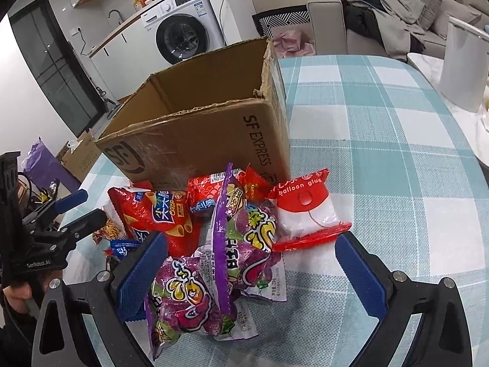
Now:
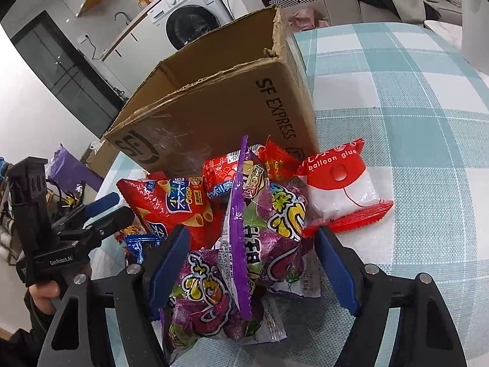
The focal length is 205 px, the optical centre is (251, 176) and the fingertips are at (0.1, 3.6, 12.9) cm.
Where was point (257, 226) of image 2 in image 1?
[235, 238]
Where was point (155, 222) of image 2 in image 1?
[141, 230]
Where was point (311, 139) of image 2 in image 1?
[284, 167]
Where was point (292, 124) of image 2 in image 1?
[269, 153]
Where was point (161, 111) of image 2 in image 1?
[155, 129]
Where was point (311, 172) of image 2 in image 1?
[281, 196]
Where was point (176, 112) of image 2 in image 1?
[168, 132]
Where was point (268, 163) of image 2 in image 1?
[246, 186]
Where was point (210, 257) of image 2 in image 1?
[191, 264]
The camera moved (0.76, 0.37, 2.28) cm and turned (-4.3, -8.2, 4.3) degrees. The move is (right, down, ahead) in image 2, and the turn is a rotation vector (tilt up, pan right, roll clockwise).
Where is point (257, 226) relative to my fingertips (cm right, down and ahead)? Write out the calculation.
In image 1: (235, 238)
Lens distortion: small
Corrected for the turn = (235, 238) rotated by (4.3, 8.2, -4.3) degrees = (268, 221)
Parallax in x = 268 - 257 = 11 px
Pixels from centre = 268 - 251 = 17 px
Depth = (focal length × move right - pixels from centre × move ahead) / parallax = (205 × 0.76 - 17 × 2.28) / 11 = (155.8 - 38.76) / 11 = 117.04 / 11 = 10.6 cm
Right of the camera = (x - centre x) × depth / focal length = (257 - 251) × 10.6 / 205 = 0.3 cm
Down from the camera = (y - centre y) × depth / focal length = (226 - 176) × 10.6 / 205 = 2.6 cm
From the fingertips = (right, down, depth) - fingertips = (0.3, 2.6, 10.6) - (0.1, 3.6, 12.9) = (0.2, -1.0, -2.3) cm
Between the fingers? maybe
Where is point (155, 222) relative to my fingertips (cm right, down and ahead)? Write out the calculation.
In image 1: (141, 230)
Lens distortion: too large to triangulate
Depth ≈ 14.6 cm
Right of the camera ≈ -7.6 cm
Down from the camera ≈ 3.6 cm
From the fingertips = (right, down, depth) - fingertips = (-7.6, 3.6, 14.6) - (0.1, 3.6, 12.9) = (-7.7, 0.0, 1.7) cm
Between the fingers? no
